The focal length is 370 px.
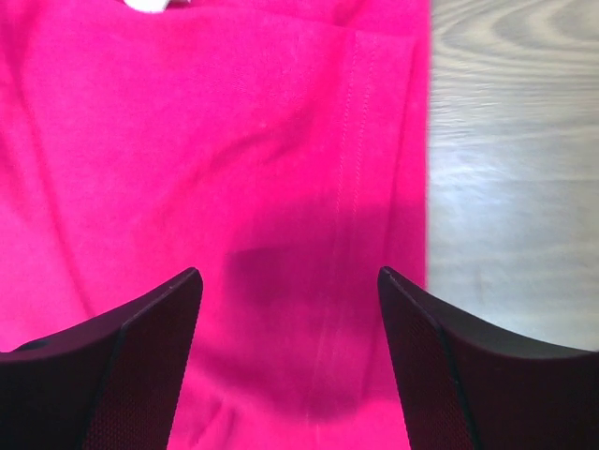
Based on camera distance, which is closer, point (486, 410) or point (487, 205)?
point (486, 410)

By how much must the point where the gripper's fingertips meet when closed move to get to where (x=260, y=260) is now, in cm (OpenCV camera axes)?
(-1.3, -0.4, 2.1)

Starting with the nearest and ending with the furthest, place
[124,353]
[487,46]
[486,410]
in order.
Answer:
[486,410] < [124,353] < [487,46]

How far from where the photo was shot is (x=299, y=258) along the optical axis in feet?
0.553

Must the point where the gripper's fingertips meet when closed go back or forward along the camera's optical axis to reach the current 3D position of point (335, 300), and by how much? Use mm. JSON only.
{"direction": "forward", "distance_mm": 20}

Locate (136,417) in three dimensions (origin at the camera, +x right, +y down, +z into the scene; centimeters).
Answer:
(-4.2, 4.8, 9.2)

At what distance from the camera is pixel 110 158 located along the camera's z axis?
0.177 meters

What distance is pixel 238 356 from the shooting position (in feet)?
0.575

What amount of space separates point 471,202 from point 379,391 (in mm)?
94

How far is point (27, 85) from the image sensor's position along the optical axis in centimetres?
17.7

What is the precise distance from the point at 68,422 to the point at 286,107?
133 millimetres

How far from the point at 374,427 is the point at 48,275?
18.0 centimetres

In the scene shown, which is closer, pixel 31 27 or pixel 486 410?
pixel 486 410

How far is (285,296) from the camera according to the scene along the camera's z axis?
171 millimetres

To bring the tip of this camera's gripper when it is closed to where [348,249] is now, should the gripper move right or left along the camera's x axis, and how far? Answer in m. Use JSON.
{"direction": "right", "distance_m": 0.027}

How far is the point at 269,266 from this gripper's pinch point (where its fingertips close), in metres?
0.023

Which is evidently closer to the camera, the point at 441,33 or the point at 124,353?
the point at 124,353

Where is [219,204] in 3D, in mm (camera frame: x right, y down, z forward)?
(-38, -10, 169)

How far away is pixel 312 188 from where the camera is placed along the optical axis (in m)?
0.164

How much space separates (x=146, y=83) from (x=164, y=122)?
2.0cm

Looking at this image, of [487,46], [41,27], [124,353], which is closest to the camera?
[124,353]

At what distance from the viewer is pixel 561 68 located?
14.6 cm

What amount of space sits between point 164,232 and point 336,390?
0.110 meters

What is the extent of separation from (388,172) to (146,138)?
0.113 meters

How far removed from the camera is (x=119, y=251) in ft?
0.596

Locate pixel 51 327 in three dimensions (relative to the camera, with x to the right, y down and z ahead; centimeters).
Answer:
(-13.3, 5.3, 19.3)

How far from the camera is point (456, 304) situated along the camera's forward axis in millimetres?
163
